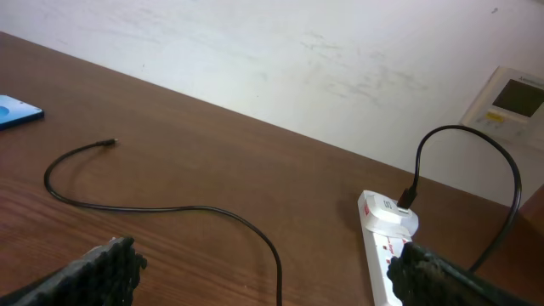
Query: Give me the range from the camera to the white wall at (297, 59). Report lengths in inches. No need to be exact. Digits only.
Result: 22
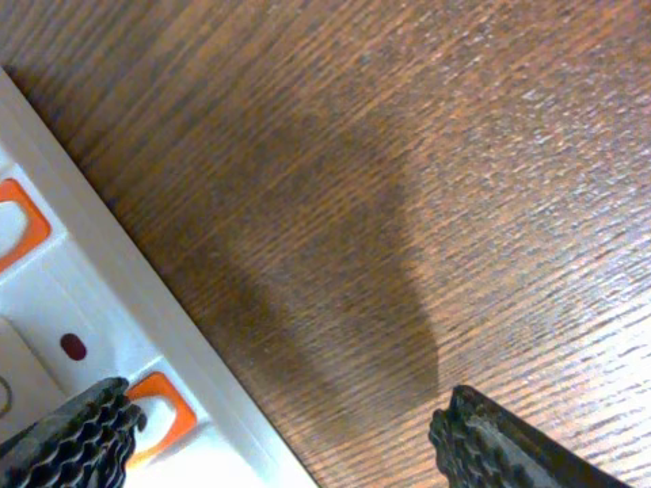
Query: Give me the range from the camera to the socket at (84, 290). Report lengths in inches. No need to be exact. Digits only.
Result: 4
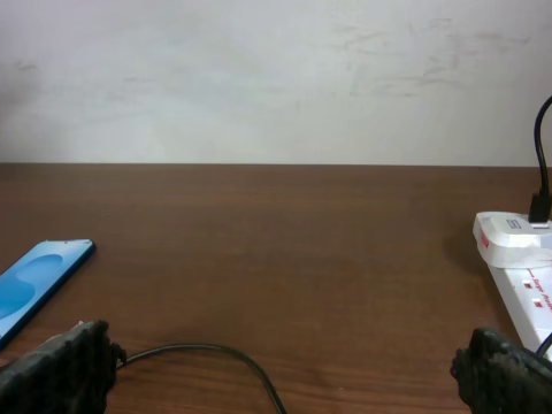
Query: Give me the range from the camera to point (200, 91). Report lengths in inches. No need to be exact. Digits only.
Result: 24
